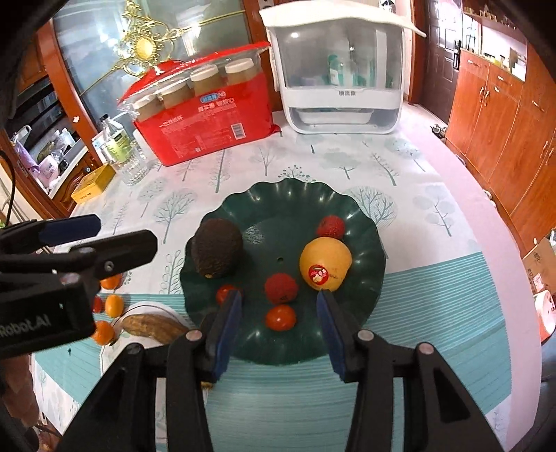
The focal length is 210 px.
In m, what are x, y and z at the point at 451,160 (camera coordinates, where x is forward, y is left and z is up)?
(0.321, -0.373, 0.169)

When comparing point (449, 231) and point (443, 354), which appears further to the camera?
point (449, 231)

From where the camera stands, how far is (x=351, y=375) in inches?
2.52

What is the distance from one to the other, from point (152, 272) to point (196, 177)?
0.692 feet

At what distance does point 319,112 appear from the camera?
37.2 centimetres

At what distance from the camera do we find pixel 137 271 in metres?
0.288

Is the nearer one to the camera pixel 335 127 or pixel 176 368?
pixel 176 368

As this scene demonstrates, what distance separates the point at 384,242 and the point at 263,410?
0.806 ft

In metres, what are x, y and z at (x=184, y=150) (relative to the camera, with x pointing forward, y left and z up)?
(0.415, 0.212, 0.200)

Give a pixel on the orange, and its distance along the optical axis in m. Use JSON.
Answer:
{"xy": [325, 263], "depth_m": 0.193}

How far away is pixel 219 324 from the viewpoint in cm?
8.6

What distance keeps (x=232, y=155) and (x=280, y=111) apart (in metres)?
0.230

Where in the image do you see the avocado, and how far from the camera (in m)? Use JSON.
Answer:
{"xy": [217, 253], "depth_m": 0.224}

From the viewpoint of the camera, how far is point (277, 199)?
11.76 inches

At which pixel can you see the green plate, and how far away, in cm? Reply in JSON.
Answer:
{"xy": [368, 223], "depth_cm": 23.9}

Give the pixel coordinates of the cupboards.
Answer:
(504,115)

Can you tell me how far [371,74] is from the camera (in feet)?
0.936

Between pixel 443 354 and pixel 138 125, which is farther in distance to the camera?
pixel 138 125

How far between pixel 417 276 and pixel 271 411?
0.225 metres

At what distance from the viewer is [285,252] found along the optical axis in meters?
0.257

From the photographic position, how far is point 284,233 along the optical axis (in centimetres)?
27.3
